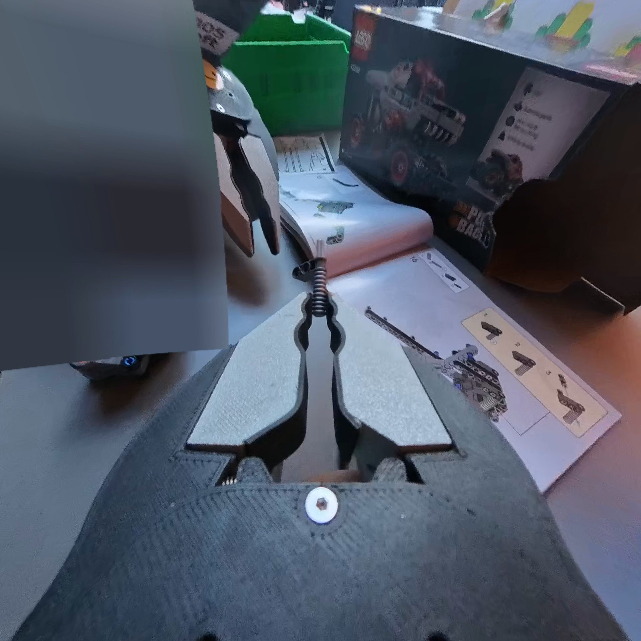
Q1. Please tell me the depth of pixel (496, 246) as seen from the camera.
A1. Depth: 23.7 cm.

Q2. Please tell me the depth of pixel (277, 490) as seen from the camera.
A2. Depth: 5.2 cm.

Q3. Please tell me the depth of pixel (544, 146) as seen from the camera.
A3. Depth: 18.5 cm.

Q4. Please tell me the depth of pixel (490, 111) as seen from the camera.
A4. Depth: 20.4 cm.

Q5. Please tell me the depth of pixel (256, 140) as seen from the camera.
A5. Depth: 22.9 cm.

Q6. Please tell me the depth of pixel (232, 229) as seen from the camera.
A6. Depth: 19.8 cm.

